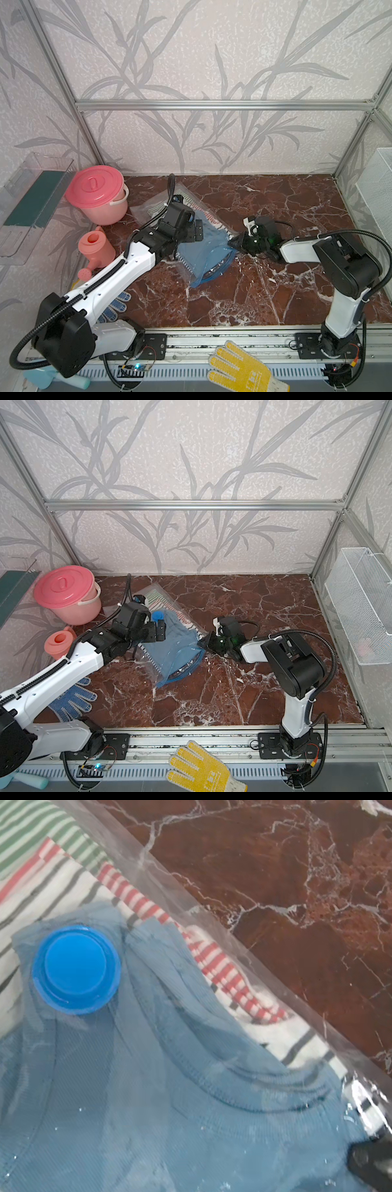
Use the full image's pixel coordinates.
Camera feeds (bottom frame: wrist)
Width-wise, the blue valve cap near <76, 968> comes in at 5.6 cm.
